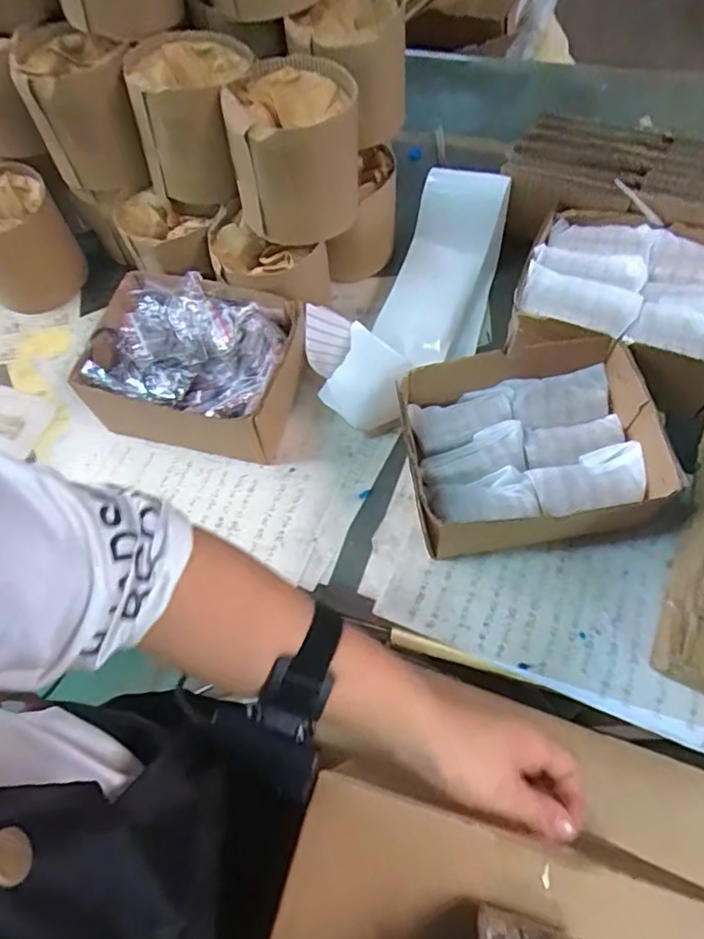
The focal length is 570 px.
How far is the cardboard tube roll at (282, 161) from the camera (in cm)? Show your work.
Edges: (295, 54), (295, 247)
Physical size: about 18.8 cm
Size in the image = 247 - 54 = 193 px
Depth = focal length * physical size / size in the image = 570 * 18.8 / 193 = 55.5 cm
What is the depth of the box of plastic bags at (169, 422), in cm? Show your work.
Edges: (79, 356), (293, 404)
Physical size: about 22.4 cm
Size in the image = sqrt((293 - 79)^2 + (404 - 356)^2) = 219 px
Depth = focal length * physical size / size in the image = 570 * 22.4 / 219 = 58.3 cm
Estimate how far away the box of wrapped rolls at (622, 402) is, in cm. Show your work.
Edges: (409, 469), (663, 424)
Physical size: about 23.6 cm
Size in the image = sqrt((663 - 409)^2 + (469 - 424)^2) = 258 px
Depth = focal length * physical size / size in the image = 570 * 23.6 / 258 = 52.1 cm
